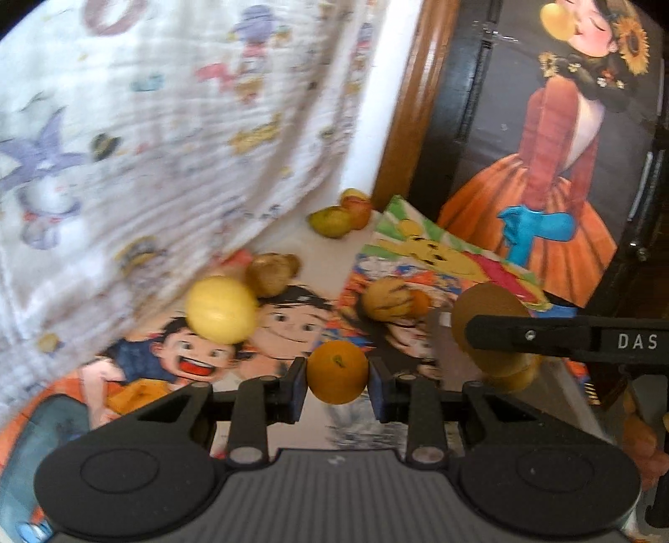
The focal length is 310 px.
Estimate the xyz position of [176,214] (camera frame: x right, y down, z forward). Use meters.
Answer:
(-0.107, -0.051, 0.183)

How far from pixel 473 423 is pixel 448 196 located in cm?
81.6

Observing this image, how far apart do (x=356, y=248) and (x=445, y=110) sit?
523 millimetres

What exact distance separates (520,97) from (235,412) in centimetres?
90.8

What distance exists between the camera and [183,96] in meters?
0.140

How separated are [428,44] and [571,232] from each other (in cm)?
64.9

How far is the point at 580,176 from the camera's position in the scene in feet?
2.055

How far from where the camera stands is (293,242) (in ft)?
1.455

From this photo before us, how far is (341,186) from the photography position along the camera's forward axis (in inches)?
24.84

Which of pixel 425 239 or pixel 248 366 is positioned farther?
pixel 425 239

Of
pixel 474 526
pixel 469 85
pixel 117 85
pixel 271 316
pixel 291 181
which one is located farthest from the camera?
pixel 469 85

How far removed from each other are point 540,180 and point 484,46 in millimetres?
398

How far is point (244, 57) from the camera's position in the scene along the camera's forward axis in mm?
165

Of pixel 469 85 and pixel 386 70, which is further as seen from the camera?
pixel 469 85

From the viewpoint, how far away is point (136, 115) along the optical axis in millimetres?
117

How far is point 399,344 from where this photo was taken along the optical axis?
30.5cm

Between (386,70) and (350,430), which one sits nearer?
(350,430)

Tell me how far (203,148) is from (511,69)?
0.828 m

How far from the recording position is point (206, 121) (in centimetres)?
16.9

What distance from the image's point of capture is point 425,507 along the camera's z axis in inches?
1.72

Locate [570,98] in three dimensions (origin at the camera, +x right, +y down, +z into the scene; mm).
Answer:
(635, -521, 537)

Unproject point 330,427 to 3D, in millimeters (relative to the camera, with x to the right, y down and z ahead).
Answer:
(-4, 94, 197)

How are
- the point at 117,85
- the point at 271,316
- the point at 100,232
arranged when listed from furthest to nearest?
the point at 271,316 > the point at 100,232 > the point at 117,85
